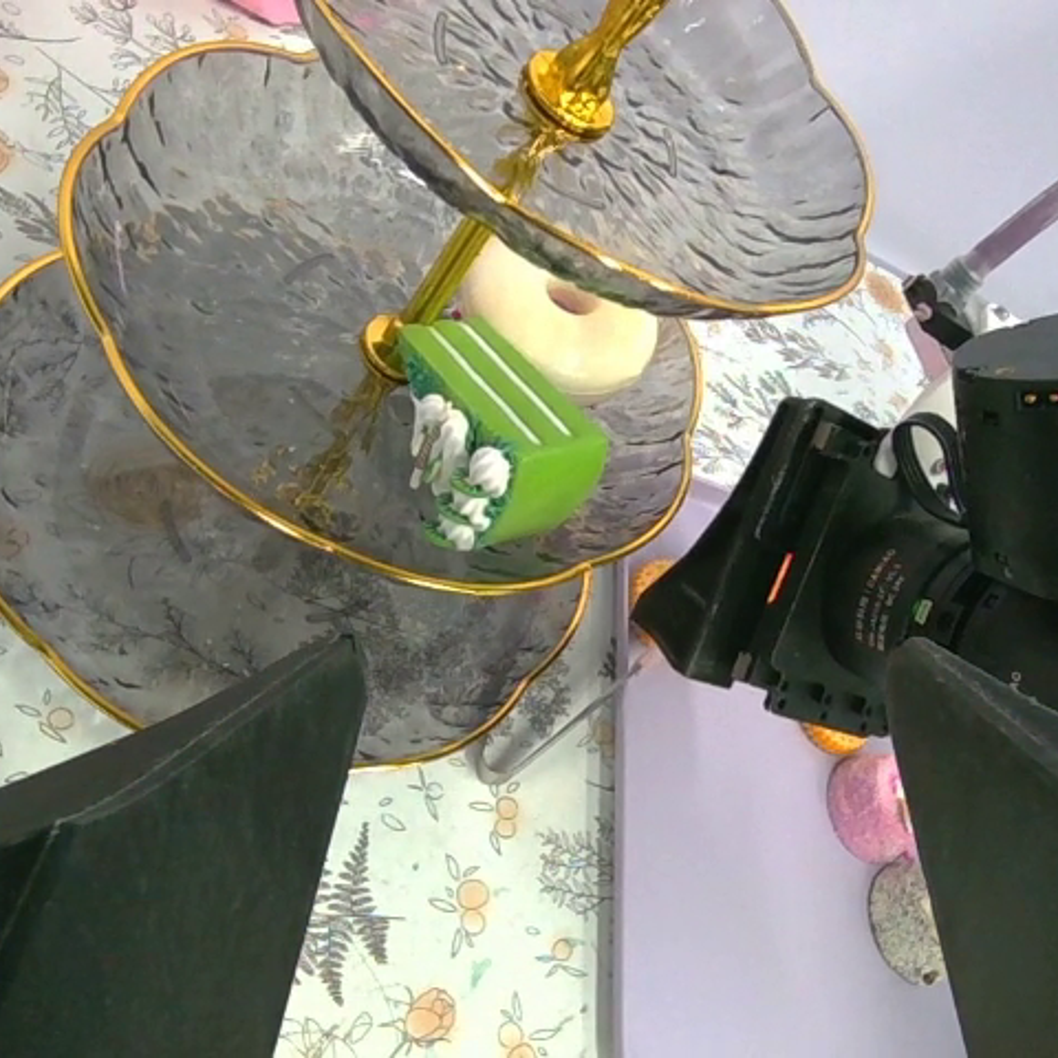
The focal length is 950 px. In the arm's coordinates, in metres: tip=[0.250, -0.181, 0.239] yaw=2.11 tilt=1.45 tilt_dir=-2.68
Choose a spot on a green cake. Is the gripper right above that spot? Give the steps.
Green cake: pixel (503, 430)
Where the gripper would land: (255, 902)
Gap right in the picture ≈ 0.005 m
Gap up in the picture ≈ 0.094 m
Picture right, in the arm's axes = (cos(yaw), sin(yaw)) = (cos(2.11), sin(2.11)) = (-0.513, 0.858)
Picture up, in the arm's axes = (-sin(yaw), cos(yaw)) = (-0.858, -0.513)
Move = gap right × picture right + gap up × picture up = 0.005 × (-0.513, 0.858) + 0.094 × (-0.858, -0.513) = (-0.083, -0.044) m
Target = tip + move = (0.250, -0.181) + (-0.083, -0.044) = (0.167, -0.225) m
Length of the move = √((-0.083)² + (-0.044)²) = 0.094 m
Lined up (within 0.02 m)? 0.094 ≥ 0.02, so no
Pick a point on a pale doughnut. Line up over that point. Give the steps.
Pale doughnut: pixel (574, 331)
Where the gripper would land: (255, 902)
Gap right in the picture ≈ 0.030 m
Gap up in the picture ≈ 0.153 m
Picture right, in the arm's axes = (cos(yaw), sin(yaw)) = (cos(2.11), sin(2.11)) = (-0.513, 0.858)
Picture up, in the arm's axes = (-sin(yaw), cos(yaw)) = (-0.858, -0.513)
Move = gap right × picture right + gap up × picture up = 0.030 × (-0.513, 0.858) + 0.153 × (-0.858, -0.513) = (-0.147, -0.053) m
Target = tip + move = (0.250, -0.181) + (-0.147, -0.053) = (0.103, -0.234) m
Length of the move = √((-0.147)² + (-0.053)²) = 0.156 m
Lined up already (within 0.02 m)? 0.156 ≥ 0.02, so no
